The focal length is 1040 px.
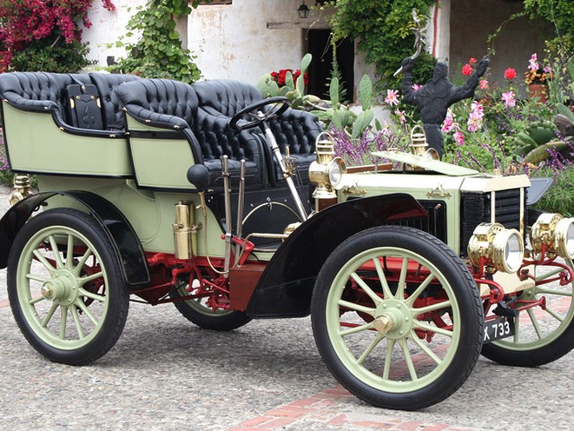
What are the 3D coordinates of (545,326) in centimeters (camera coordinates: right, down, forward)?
(138, 59, 551)

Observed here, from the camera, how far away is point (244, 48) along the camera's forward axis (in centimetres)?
1707

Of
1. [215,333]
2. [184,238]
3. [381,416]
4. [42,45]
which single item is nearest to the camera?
[381,416]

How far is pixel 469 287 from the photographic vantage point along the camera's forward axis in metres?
3.76

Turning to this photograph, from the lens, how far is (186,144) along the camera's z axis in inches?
180

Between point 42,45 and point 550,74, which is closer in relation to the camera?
point 550,74

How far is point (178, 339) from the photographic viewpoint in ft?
17.9

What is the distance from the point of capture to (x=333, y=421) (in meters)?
3.90

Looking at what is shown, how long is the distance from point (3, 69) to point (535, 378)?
14698mm

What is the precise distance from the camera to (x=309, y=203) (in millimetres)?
5101

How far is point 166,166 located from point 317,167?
0.75 meters

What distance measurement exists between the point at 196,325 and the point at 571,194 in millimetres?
4399

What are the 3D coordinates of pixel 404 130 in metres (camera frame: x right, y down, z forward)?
(1.45, -1.05, 12.84)

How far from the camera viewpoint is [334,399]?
166 inches

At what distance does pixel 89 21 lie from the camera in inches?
669

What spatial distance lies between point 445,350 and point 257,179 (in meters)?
1.26

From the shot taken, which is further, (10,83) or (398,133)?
(398,133)

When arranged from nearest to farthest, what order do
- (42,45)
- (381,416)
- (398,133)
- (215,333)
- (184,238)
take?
(381,416) → (184,238) → (215,333) → (398,133) → (42,45)

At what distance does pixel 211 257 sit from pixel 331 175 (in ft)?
2.59

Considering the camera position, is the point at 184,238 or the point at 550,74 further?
the point at 550,74

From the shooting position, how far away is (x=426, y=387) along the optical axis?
3.88 m

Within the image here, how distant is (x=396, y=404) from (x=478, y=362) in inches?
42.0

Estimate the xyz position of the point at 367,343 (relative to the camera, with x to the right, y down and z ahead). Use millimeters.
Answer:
(416, 660, 5342)
